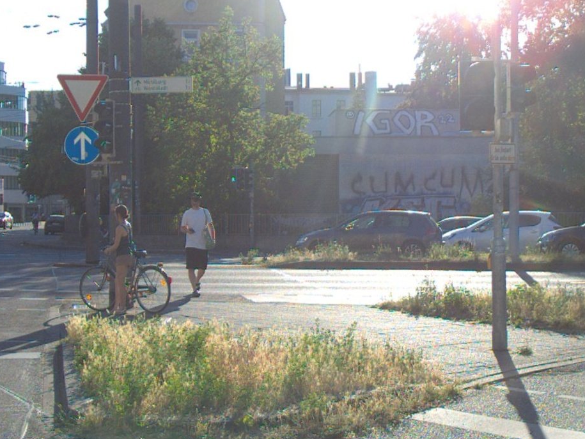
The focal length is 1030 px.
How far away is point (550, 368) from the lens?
1024 centimetres

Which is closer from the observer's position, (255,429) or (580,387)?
(255,429)

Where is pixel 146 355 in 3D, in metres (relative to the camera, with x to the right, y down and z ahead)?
(-1.28, 1.14, 9.10)

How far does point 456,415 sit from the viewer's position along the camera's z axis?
8001 millimetres

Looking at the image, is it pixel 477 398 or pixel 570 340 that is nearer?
pixel 477 398

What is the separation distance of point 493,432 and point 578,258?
17.9 m

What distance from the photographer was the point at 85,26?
93.8ft

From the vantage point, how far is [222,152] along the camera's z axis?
139 feet

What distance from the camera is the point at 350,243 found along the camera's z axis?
28792 mm

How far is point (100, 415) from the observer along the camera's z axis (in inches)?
288

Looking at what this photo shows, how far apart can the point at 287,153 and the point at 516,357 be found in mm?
35514

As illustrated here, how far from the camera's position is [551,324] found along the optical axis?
1365 centimetres

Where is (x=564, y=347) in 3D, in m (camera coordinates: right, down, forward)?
(3.07, 1.37, 11.63)

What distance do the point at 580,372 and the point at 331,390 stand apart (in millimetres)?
3058

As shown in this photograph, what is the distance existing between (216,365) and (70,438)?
125cm

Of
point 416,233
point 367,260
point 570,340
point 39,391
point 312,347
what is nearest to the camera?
point 39,391

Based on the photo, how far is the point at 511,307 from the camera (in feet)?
48.6

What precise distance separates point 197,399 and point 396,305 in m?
9.15

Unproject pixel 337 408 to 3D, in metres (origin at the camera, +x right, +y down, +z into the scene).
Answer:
(0.34, 1.34, 7.68)

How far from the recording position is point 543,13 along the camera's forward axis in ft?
214

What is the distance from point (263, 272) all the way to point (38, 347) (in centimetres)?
1240

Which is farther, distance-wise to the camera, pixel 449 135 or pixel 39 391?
pixel 449 135

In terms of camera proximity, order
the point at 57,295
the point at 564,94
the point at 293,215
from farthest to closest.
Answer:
1. the point at 293,215
2. the point at 564,94
3. the point at 57,295
